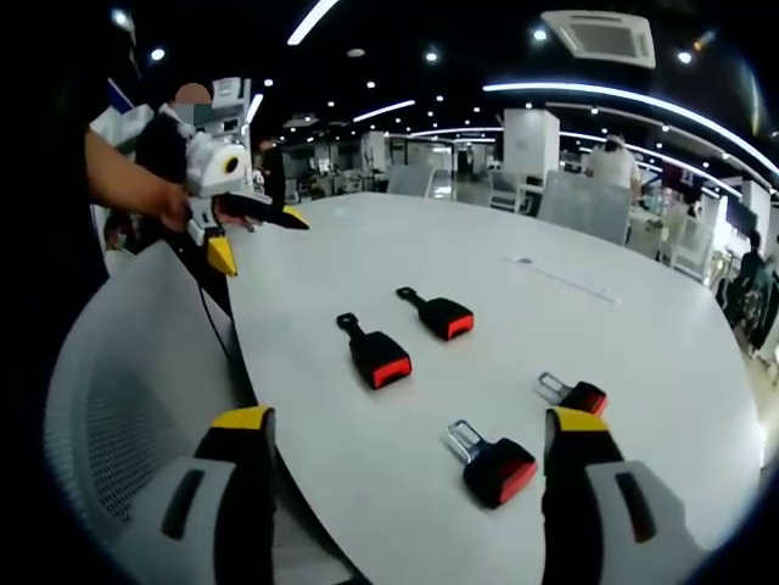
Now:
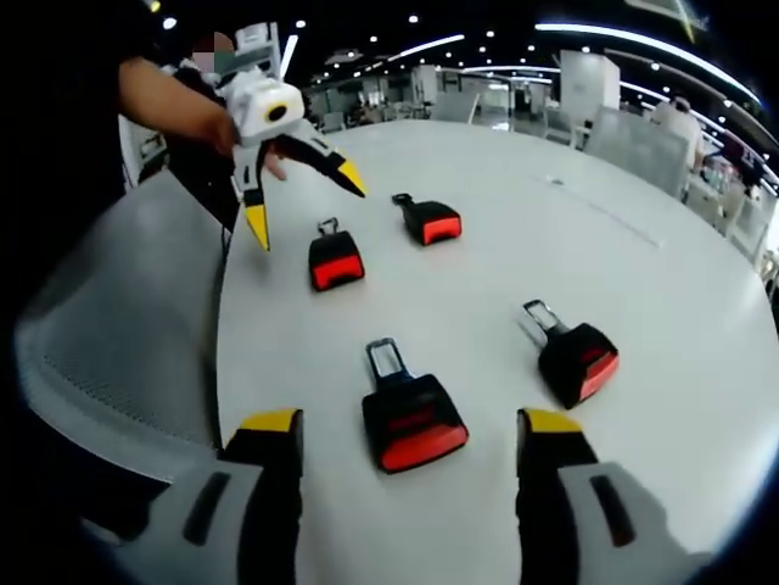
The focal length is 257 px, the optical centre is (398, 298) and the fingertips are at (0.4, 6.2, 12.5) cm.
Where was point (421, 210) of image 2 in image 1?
[435, 307]
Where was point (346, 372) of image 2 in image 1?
[432, 453]
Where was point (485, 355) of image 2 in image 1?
[522, 418]
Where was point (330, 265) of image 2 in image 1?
[385, 367]
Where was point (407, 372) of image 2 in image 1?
[485, 440]
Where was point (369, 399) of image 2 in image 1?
[471, 464]
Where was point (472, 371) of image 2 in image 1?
[519, 430]
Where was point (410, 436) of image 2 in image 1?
[510, 477]
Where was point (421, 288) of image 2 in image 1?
[459, 377]
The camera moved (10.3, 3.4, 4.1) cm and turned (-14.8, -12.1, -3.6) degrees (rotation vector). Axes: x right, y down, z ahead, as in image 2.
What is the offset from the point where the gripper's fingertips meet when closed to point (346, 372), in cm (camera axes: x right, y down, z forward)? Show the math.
Match in image 1: (432, 453)
Lens distortion: noticeable, but triangulation still works here
Without the rotation = (432, 453) rotated by (14.8, 12.1, 3.6) degrees = (475, 381)
Shift in x = 475 - 346 = 129 px
Pixels from centre = 475 - 398 = 77 px
Depth = (focal length * move right - pixels from centre * move ahead) / shift = (257 * 10.3 - 77 * 4.1) / 129 = (2647.1 - 315.7) / 129 = 2331.4 / 129 = 18.1 cm
Right of the camera: about -3.8 cm
Down from the camera: about 5.5 cm
Offset = (right, down, depth) - fingertips = (-3.8, 5.5, 18.1) - (0.4, 6.2, 12.5) = (-4.2, -0.7, 5.6) cm
Between the fingers? no
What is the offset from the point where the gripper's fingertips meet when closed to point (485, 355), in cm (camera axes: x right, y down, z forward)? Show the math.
Match in image 1: (522, 418)
Lens distortion: too large to triangulate
Estimated depth: about 17.3 cm
Right of the camera: about 6.2 cm
Down from the camera: about 4.1 cm
Offset = (right, down, depth) - fingertips = (6.2, 4.1, 17.3) - (0.4, 6.2, 12.5) = (5.8, -2.1, 4.8) cm
Between the fingers? no
